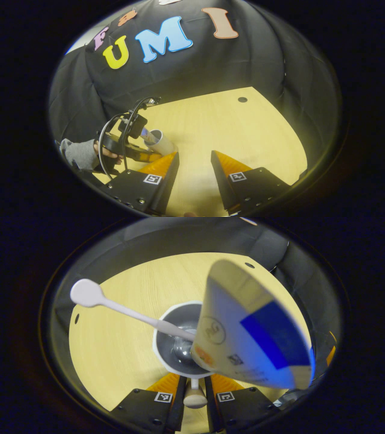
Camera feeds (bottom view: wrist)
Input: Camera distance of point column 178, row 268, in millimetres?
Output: 199 mm
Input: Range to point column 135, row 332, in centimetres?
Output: 15 cm
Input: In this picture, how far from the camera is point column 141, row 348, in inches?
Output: 6 in
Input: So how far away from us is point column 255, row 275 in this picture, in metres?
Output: 0.19 m
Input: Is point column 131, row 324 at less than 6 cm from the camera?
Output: No
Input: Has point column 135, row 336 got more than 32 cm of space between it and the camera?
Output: No
